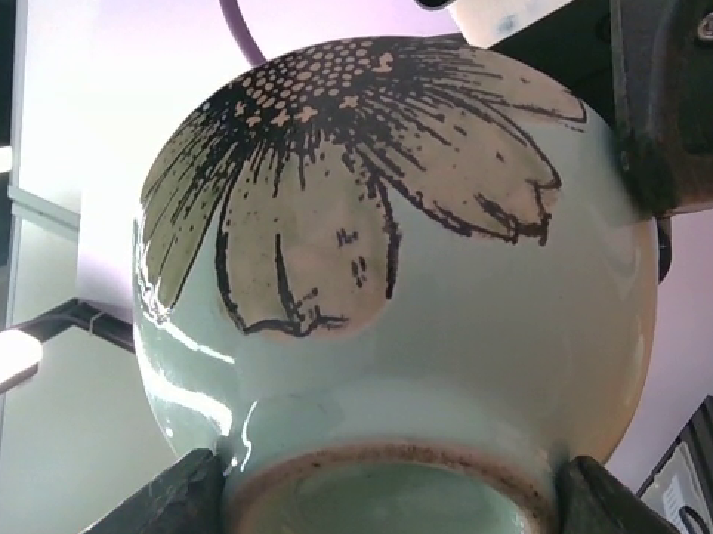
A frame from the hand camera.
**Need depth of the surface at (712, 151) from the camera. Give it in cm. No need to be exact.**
The camera is 14cm from the surface at (712, 151).

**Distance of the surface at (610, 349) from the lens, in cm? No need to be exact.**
9cm or so.

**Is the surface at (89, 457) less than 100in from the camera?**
yes

